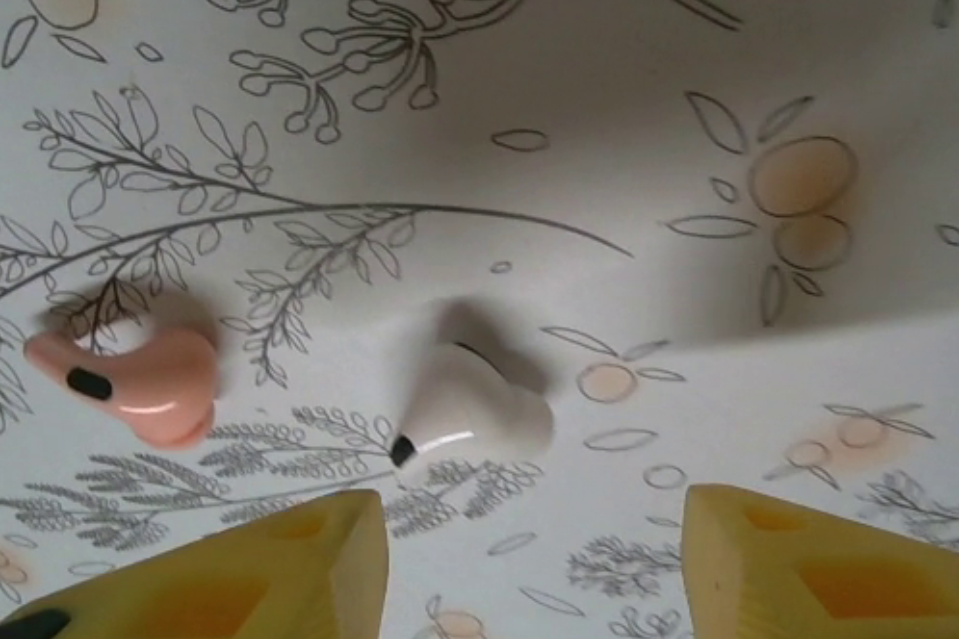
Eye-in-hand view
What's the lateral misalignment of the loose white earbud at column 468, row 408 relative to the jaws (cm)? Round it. 1 centimeter to the left
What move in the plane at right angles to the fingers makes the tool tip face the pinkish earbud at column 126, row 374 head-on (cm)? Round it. 6 centimeters to the left, then 1 centimeter up
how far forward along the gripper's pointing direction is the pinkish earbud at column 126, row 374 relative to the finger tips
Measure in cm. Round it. 2 centimeters
